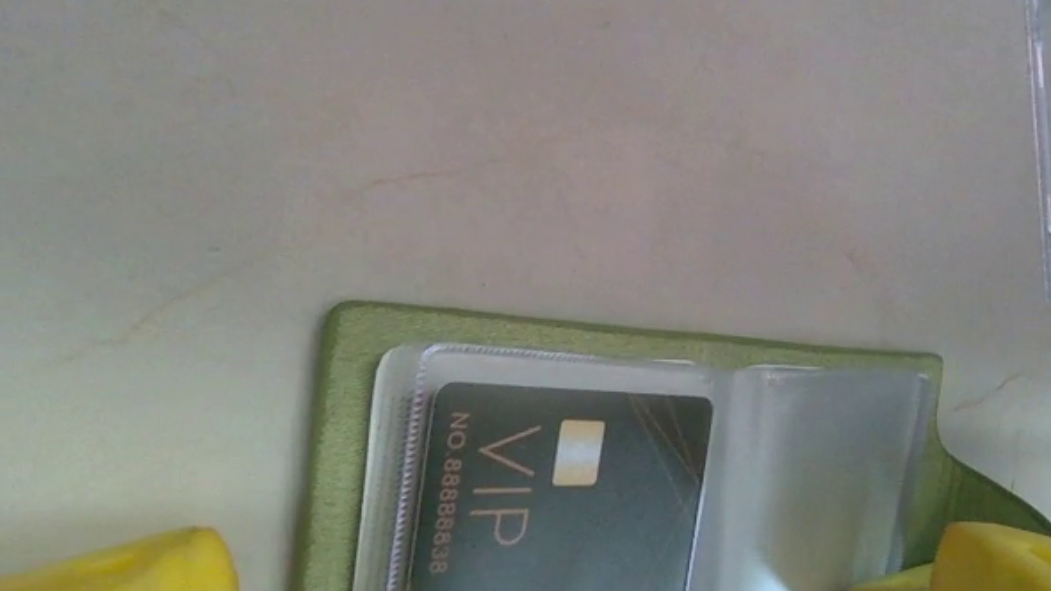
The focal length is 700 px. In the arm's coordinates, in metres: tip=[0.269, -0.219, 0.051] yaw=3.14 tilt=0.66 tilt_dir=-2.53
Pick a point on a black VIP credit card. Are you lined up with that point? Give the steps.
Black VIP credit card: at (551, 586)
Where the gripper would land if it went straight down: (498, 503)
Offset right in the image ≈ 0.010 m
Offset up in the image ≈ -0.017 m
Image right, in the arm's axes = (cos(yaw), sin(yaw)) = (cos(3.14), sin(3.14)) = (-1.000, 0.002)
Image up, in the arm's axes = (-sin(yaw), cos(yaw)) = (-0.002, -1.000)
Move = offset right × image right + offset up × image up = 0.010 × (-1.000, 0.002) + (-0.017) × (-0.002, -1.000) = (-0.010, 0.017) m
Target = tip + move = (0.269, -0.219) + (-0.010, 0.017) = (0.259, -0.202) m
Distance to move = √((-0.010)² + 0.017²) = 0.01972 m
Lined up (within 0.02 m)? 0.01972 < 0.02, so yes
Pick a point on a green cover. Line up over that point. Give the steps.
Green cover: at (337, 479)
Where the gripper would land if it went straight down: (498, 503)
Offset right in the image ≈ -0.023 m
Offset up in the image ≈ 0.006 m
Image right, in the arm's axes = (cos(yaw), sin(yaw)) = (cos(3.14), sin(3.14)) = (-1.000, 0.002)
Image up, in the arm's axes = (-sin(yaw), cos(yaw)) = (-0.002, -1.000)
Move = offset right × image right + offset up × image up = -0.023 × (-1.000, 0.002) + 0.006 × (-0.002, -1.000) = (0.023, -0.006) m
Target = tip + move = (0.269, -0.219) + (0.023, -0.006) = (0.292, -0.225) m
Distance to move = √(0.023² + (-0.006)²) = 0.024 m
Lined up already (within 0.02 m)? 0.024 ≥ 0.02, so no
